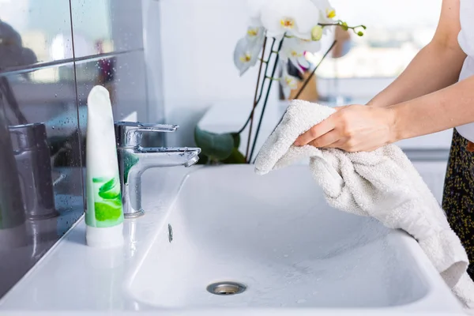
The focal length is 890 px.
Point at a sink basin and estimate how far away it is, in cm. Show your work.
Position in the image: (277, 250)
Edge pixels: (154, 236), (436, 272)
Span in pixels = √((436 − 154)² + (272 − 236)²) = 284 px
Physical span ≈ 34.0 cm
Distance = focal length × physical span / span in pixels = 890 × 34.0 / 284 = 106.5 cm
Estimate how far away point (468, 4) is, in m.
1.082
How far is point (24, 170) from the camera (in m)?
0.873
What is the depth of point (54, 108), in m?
0.944
